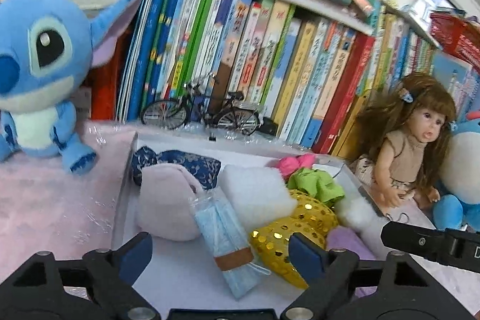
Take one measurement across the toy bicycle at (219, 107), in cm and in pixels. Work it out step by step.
True size: about 15.2 cm
Opposite edges: (151, 102), (258, 110)
Size in pixels = sqrt((258 - 151)^2 + (110 - 102)^2) = 107 px
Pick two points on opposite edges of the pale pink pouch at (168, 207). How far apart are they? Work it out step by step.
True size: about 6.5 cm
Opposite edges: (166, 238), (172, 163)
Size in pixels = sqrt((172 - 166)^2 + (238 - 163)^2) = 75 px
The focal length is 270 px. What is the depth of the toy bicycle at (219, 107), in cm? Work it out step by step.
Distance = focal length * true size / size in pixels = 270 * 15.2 / 107 = 38.4 cm
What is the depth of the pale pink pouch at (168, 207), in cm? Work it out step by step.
Distance = focal length * true size / size in pixels = 270 * 6.5 / 75 = 23.4 cm
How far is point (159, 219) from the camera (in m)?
0.21
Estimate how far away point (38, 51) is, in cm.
17.1
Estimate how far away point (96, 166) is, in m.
0.28
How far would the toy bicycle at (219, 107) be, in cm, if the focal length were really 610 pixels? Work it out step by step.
Distance = focal length * true size / size in pixels = 610 * 15.2 / 107 = 86.7 cm
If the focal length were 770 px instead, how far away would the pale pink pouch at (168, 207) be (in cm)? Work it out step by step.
Distance = focal length * true size / size in pixels = 770 * 6.5 / 75 = 66.7 cm
